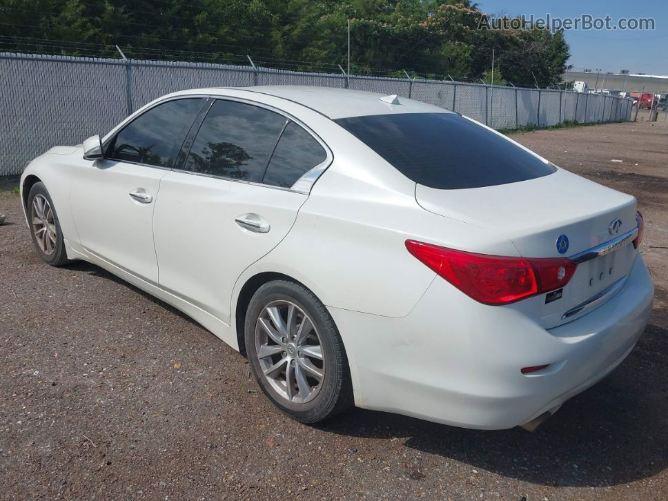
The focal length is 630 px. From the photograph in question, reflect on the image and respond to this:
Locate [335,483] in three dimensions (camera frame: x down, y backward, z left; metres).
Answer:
(1.02, -2.78, -0.01)

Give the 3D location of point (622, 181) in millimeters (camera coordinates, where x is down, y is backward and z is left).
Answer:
(-1369, -12561, -5684)

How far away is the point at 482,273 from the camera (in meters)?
2.51

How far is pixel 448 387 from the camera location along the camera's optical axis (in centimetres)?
260

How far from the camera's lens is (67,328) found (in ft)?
13.8

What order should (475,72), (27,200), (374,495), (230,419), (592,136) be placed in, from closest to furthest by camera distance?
(374,495)
(230,419)
(27,200)
(592,136)
(475,72)

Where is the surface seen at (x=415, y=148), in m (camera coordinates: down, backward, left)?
(-0.53, -3.33, -0.43)

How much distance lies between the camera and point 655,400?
3586 millimetres

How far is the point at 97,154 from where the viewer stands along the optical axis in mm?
4512

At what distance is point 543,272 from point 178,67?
443 inches

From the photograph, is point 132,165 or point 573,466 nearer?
point 573,466

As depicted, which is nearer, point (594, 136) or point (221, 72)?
point (221, 72)

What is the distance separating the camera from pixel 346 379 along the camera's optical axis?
2933 millimetres

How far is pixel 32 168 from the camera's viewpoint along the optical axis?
17.4ft

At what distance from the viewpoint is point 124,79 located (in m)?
11.6

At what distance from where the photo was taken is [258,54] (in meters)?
24.3

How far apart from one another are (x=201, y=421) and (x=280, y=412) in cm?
41

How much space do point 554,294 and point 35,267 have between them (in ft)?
14.7

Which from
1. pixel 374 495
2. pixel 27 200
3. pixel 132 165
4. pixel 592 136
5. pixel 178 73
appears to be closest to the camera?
pixel 374 495

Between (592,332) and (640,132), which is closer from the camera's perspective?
(592,332)

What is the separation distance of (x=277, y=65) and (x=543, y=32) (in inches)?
1289

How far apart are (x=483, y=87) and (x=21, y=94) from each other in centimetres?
1755

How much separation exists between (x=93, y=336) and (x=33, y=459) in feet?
4.44
